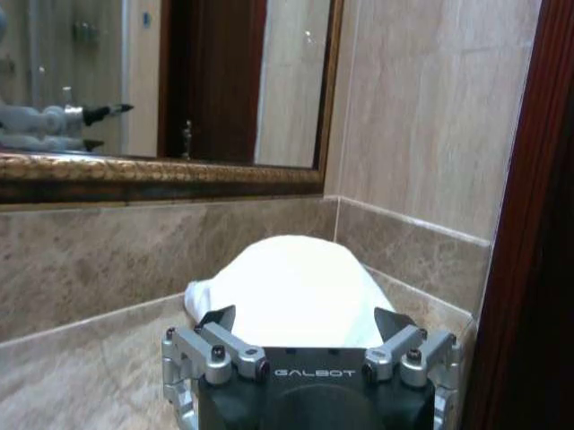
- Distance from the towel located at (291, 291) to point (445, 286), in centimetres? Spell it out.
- forty-one centimetres
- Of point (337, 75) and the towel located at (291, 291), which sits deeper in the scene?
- point (337, 75)
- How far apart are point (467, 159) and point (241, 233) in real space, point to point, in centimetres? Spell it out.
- forty-eight centimetres
